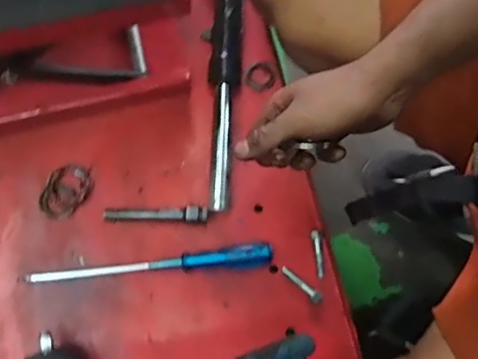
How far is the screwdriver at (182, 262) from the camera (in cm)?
57.4
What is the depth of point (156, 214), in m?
0.581
